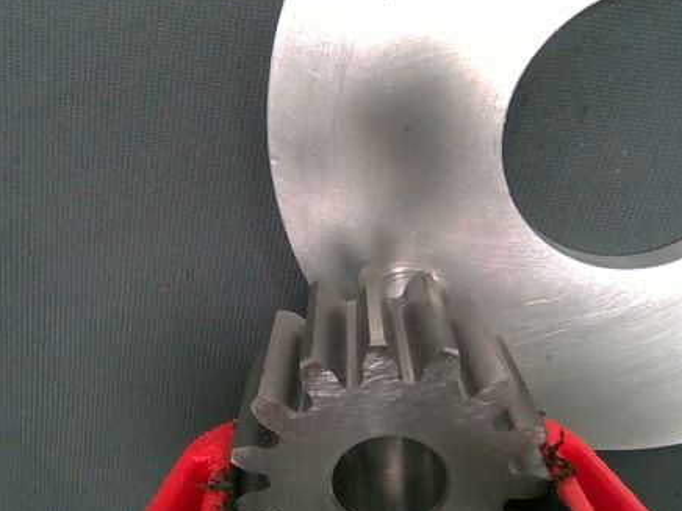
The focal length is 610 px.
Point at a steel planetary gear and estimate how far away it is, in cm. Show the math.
Position in the image: (384, 477)
Edges: (236, 432), (542, 432)
Size in the image = 542 - 236 = 306 px
Physical size ≈ 3.9 cm
Distance from the camera = focal length * physical size / size in the image = 610 * 3.9 / 306 = 7.8 cm
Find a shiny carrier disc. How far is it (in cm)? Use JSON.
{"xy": [446, 141], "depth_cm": 10.7}
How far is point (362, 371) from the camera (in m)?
0.073
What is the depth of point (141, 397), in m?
0.149
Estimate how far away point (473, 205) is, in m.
0.112
